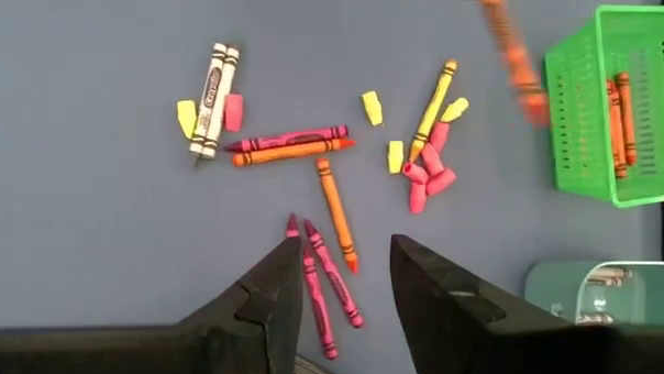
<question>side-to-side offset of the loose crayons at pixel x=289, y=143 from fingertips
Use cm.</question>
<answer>left by 2.6 cm</answer>
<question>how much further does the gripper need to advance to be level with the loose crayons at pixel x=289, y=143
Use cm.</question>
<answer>around 16.2 cm</answer>
